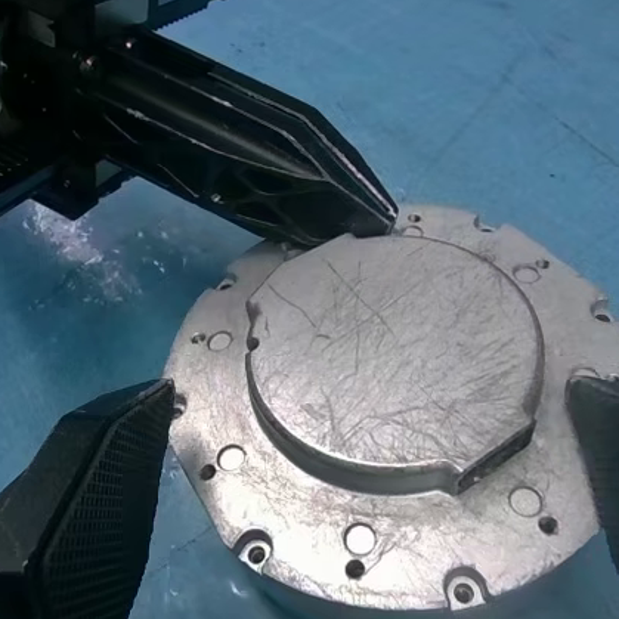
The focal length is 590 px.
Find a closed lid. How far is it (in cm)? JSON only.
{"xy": [393, 355], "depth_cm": 11.0}
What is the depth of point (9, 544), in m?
0.060
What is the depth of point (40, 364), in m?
0.179
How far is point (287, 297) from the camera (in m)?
0.122
